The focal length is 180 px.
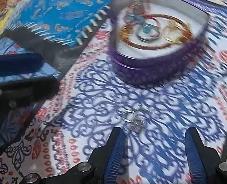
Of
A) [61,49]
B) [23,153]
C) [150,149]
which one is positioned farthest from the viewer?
[61,49]

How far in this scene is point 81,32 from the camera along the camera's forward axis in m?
0.208

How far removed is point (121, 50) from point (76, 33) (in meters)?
0.100

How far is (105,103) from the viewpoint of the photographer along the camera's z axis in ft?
0.483

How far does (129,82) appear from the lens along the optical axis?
6.04 inches

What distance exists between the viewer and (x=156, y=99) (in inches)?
5.59

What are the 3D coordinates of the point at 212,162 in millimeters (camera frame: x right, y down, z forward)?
(46, 35, 73)

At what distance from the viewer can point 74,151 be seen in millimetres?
130

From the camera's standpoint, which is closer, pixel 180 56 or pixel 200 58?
pixel 180 56

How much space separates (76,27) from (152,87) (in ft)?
0.433

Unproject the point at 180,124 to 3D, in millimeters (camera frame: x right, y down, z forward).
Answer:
(49, 24, 125)

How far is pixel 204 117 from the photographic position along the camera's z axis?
12.5cm

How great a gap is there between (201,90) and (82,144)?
10.6 cm

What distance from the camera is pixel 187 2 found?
0.505 ft

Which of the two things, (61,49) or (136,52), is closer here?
(136,52)

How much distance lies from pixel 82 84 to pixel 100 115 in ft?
0.118

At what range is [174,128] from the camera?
4.90 inches
